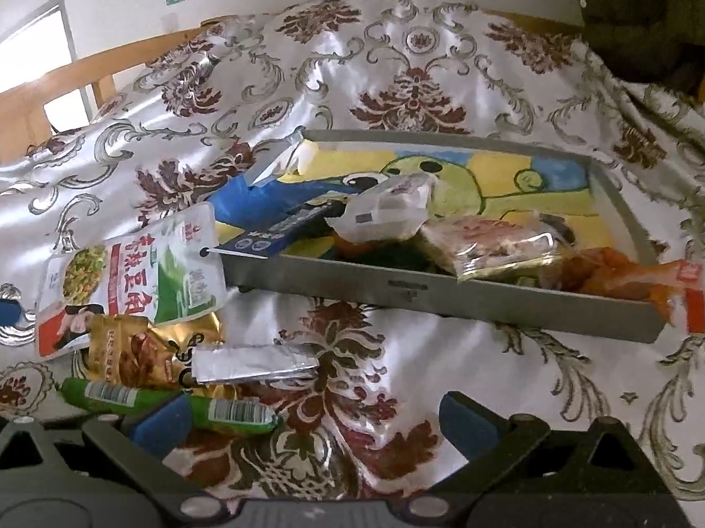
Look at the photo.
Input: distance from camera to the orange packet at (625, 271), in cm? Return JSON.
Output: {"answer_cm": 16.8}
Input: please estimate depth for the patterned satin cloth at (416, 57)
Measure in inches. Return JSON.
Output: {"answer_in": 19.8}
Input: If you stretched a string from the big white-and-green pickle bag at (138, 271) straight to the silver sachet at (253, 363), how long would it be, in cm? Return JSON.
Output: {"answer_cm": 10.8}
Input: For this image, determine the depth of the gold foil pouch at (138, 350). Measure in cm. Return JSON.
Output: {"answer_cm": 22.2}
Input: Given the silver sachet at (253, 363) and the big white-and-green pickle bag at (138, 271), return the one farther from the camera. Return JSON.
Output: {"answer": "big white-and-green pickle bag"}
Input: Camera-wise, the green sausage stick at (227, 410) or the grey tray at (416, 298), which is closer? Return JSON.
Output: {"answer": "green sausage stick"}
